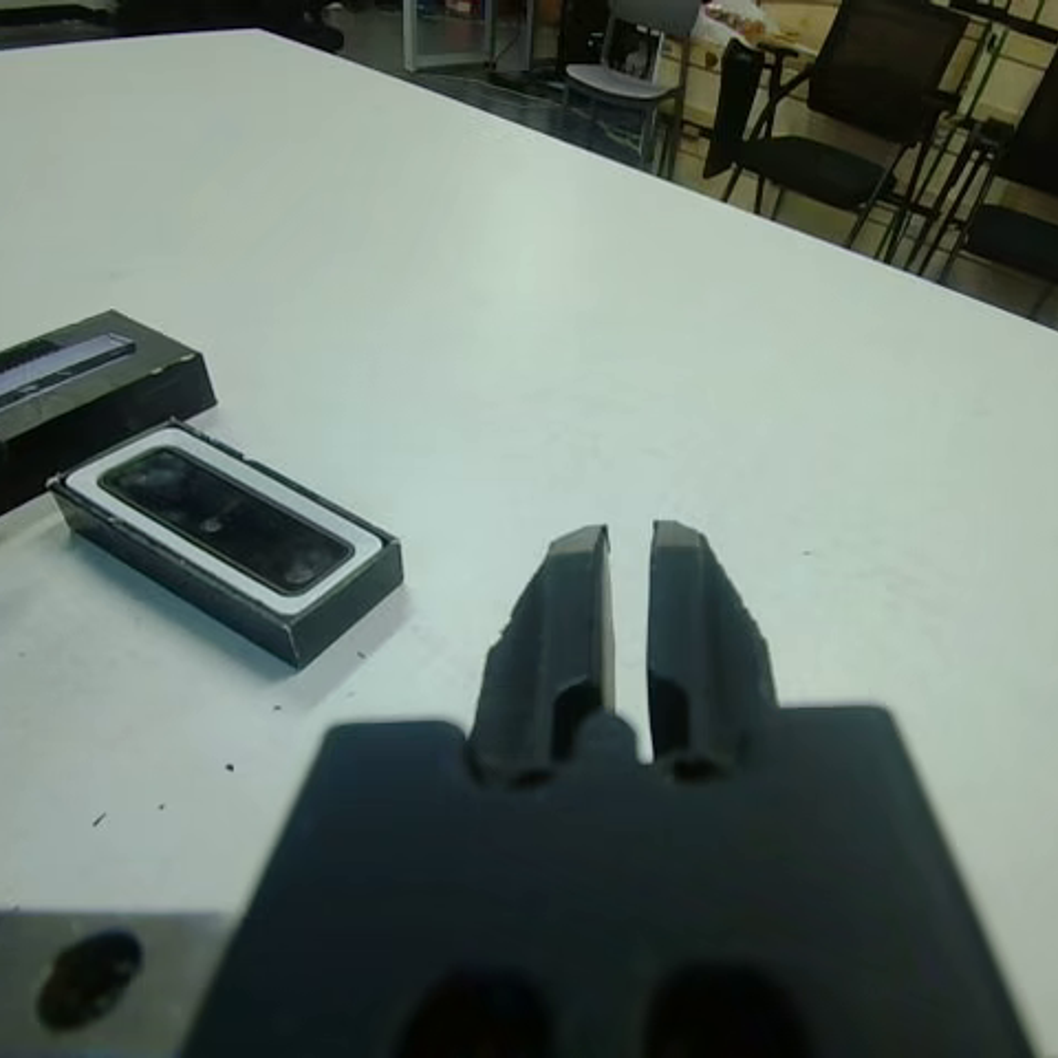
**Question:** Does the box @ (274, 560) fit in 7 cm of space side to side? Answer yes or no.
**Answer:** yes

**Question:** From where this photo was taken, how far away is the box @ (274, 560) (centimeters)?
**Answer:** 20.6 cm

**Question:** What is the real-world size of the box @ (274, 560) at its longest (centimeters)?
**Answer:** 10.7 cm

